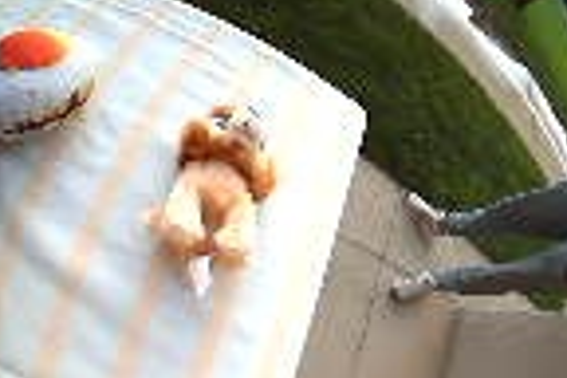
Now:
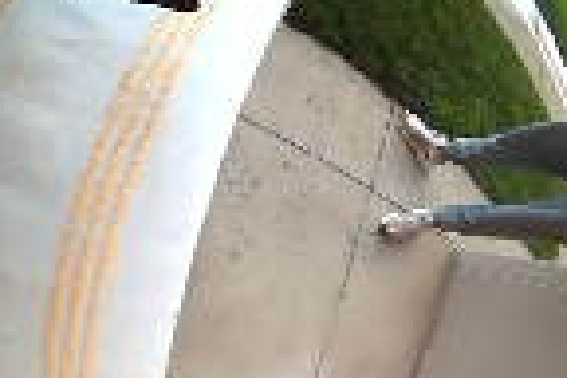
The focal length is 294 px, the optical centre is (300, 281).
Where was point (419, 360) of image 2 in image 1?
out of view
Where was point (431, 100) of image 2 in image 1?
[431, 180]
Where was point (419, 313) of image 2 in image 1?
[429, 366]
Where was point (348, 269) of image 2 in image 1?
[364, 330]
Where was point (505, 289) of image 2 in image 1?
[506, 339]
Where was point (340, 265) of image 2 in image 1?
[357, 327]
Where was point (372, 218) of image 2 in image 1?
[383, 285]
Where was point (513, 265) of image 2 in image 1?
[513, 317]
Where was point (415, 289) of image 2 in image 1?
[424, 344]
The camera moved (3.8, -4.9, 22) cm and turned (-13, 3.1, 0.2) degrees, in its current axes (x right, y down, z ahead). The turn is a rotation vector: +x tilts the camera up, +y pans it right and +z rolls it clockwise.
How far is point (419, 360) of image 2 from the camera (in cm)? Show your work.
Same point in image 1: out of view, so can't triangulate
Depth by eye: about 147.6 cm
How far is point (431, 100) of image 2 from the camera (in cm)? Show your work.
Same point in image 1: (431, 180)
Lens distortion: too large to triangulate
Depth by eye: about 117.7 cm
